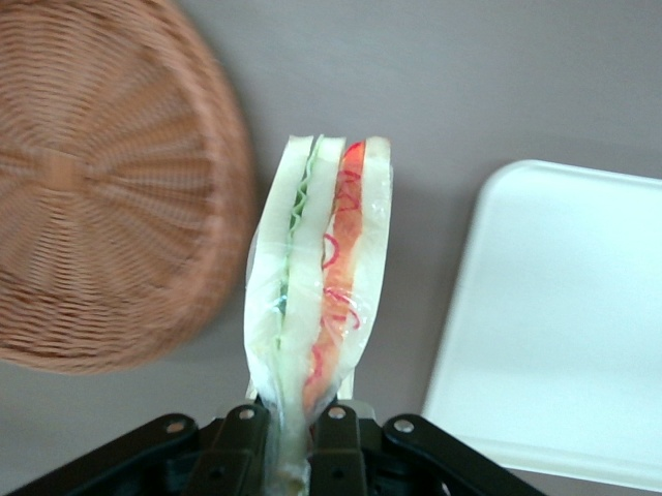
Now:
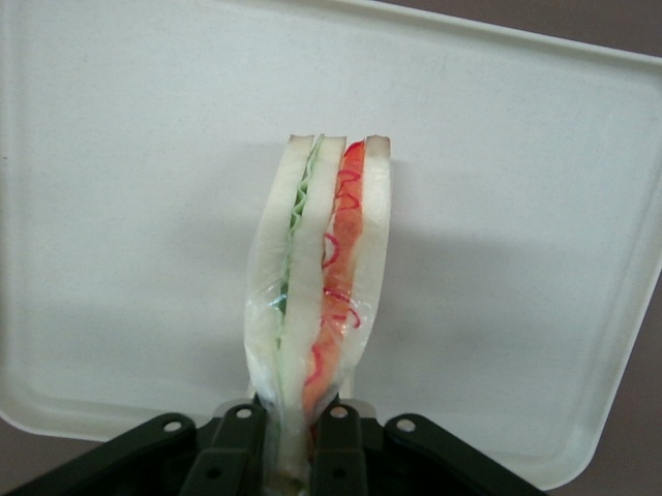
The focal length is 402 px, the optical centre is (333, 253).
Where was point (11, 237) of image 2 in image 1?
[454, 332]
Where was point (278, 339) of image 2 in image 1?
moved
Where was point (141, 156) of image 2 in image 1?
[556, 283]
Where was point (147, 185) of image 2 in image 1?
[555, 301]
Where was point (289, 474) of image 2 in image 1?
moved
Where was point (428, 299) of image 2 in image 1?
out of view
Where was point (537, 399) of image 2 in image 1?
out of view
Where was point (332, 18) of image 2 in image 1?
out of view
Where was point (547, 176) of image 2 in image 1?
out of view
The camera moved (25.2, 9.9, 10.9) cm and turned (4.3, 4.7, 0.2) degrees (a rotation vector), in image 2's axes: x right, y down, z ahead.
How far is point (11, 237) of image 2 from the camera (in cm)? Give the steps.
Match in image 1: (454, 332)
Lens distortion: small
Corrected for the turn = (454, 332) rotated by (-4.3, -4.7, -0.2) degrees = (421, 361)
Shift in x = 421 - 11 = 410 px
Pixels from centre = 421 - 333 = 88 px
Depth = (focal length × move right - pixels from centre × move ahead) / shift = (402 × 25.2 - 88 × 10.9) / 410 = (10130.4 - 959.2) / 410 = 9171.2 / 410 = 22.4 cm
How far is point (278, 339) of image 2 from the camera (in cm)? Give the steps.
Match in image 1: it moved, so can't triangulate
Depth ≈ 12.5 cm
